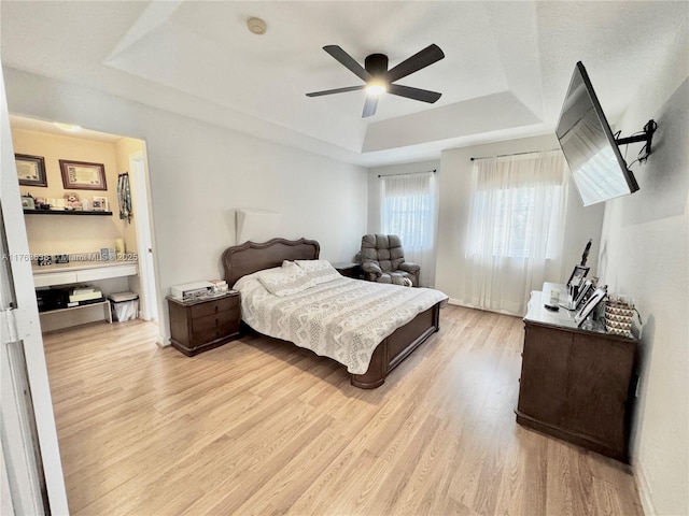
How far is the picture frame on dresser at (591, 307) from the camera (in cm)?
177.0
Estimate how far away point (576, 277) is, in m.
2.560
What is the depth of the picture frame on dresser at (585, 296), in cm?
211.7
